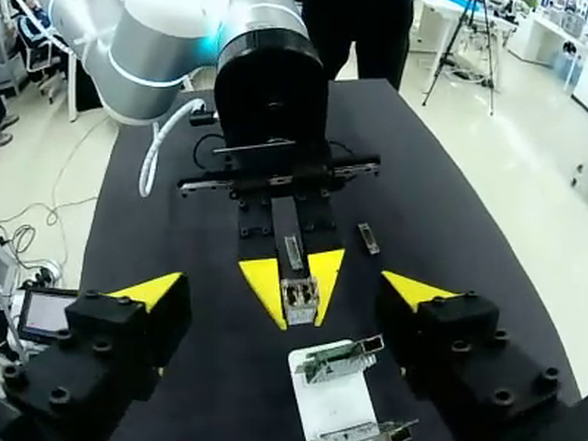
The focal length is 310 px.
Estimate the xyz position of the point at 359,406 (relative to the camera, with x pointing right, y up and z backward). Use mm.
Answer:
(72, -215, -303)

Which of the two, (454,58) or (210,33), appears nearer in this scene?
(210,33)

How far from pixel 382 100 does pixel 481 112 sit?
210.0 centimetres

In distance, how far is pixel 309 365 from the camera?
245 millimetres

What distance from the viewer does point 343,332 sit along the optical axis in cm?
36.2

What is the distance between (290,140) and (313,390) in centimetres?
27.1

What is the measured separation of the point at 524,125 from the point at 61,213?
345.1 cm

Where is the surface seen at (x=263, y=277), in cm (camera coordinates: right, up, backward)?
(-1.6, -3.2, -17.0)

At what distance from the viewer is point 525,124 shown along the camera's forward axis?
6.894 feet

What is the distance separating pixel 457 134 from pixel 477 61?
172.5 cm

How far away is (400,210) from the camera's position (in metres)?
0.475

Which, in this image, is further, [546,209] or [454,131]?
[454,131]

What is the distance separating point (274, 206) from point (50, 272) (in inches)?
50.80

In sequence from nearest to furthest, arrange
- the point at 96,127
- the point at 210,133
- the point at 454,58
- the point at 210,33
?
the point at 210,33 < the point at 210,133 < the point at 96,127 < the point at 454,58

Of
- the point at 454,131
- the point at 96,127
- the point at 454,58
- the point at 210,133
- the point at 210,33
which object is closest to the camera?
the point at 210,33

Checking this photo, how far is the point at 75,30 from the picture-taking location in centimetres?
25.6

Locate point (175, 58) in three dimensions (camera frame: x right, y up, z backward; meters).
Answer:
(-0.117, 0.154, -0.257)

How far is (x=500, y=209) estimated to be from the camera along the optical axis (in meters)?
1.521

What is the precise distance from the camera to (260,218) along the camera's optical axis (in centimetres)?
18.9

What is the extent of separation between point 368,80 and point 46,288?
3.761 feet

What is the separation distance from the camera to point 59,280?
112.6 cm

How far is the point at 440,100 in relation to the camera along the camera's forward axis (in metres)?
2.212

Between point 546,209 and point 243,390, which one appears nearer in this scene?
point 243,390
